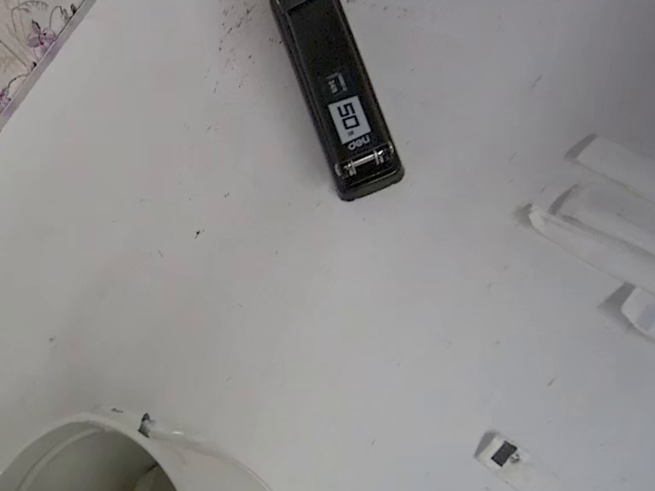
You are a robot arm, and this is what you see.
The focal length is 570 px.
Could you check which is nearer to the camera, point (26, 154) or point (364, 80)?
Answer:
Point (364, 80) is nearer.
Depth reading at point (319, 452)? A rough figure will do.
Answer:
Looks like 275 millimeters.
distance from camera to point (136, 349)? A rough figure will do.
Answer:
Somewhere near 310 millimeters.
